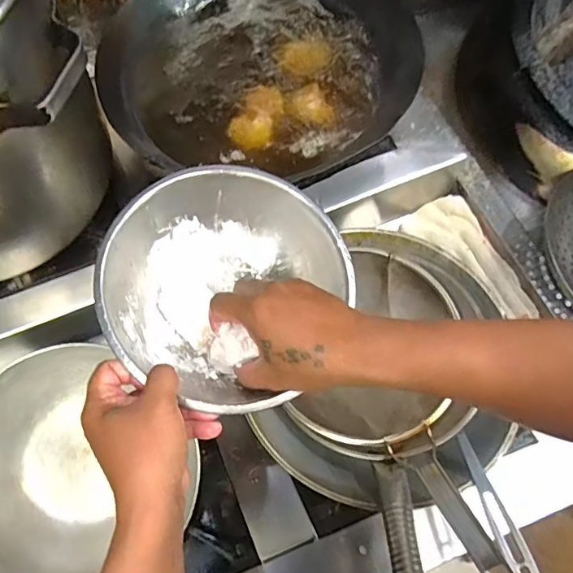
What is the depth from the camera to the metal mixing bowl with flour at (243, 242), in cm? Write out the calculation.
Edge pixels: (93, 288), (356, 288)
True span across the view ≈ 23.0 cm
Span in pixels = 356 - 93 = 263 px
Focal length ≈ 510 px
Depth = focal length × true span / span in pixels = 510 × 23.0 / 263 = 44.6 cm
